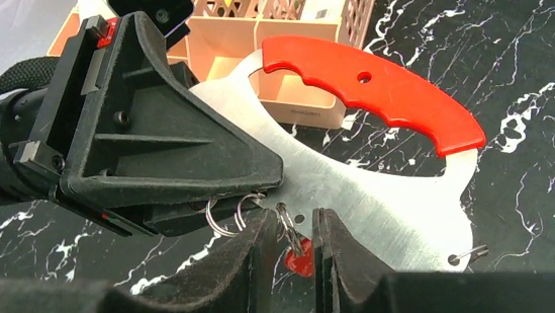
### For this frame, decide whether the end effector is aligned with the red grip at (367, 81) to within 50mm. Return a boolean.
true

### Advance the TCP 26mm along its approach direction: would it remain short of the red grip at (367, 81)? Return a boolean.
true

